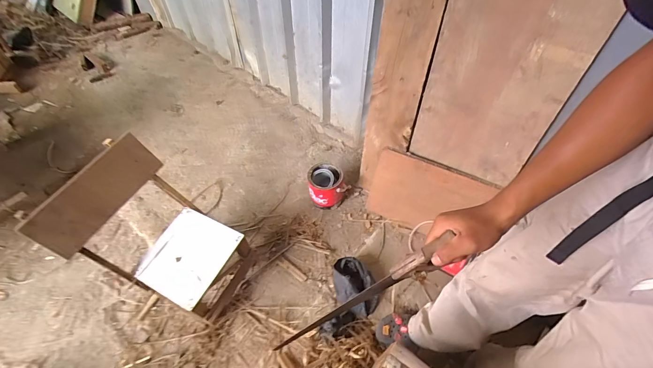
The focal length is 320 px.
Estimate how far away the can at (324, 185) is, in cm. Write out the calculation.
Opposite edges: (327, 163), (327, 208)
Physical span: about 20.1 cm
Span in the image = 208 - 163 = 45 px
Distance = focal length * physical span / span in the image = 320 * 20.1 / 45 = 142.9 cm
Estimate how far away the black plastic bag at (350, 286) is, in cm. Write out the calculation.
Opposite edges: (351, 256), (333, 337)
Physical span: about 29.1 cm
Span in the image = sqrt((351 - 333)^2 + (337 - 256)^2) = 83 px
Distance = focal length * physical span / span in the image = 320 * 29.1 / 83 = 112.2 cm
